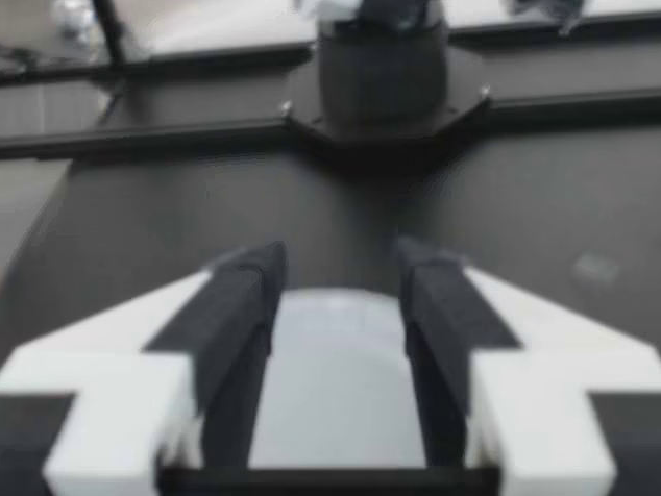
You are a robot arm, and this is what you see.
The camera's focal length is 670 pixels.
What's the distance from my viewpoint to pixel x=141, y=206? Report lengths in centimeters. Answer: Around 60.2 cm.
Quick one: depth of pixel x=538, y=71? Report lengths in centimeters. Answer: Around 70.7 cm.
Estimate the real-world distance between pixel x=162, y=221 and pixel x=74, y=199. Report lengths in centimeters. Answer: Around 10.5 cm.
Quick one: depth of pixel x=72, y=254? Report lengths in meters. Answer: Around 0.559 m.
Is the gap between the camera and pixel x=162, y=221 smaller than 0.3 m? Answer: No.
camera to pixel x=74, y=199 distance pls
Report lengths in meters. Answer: Around 0.623 m.
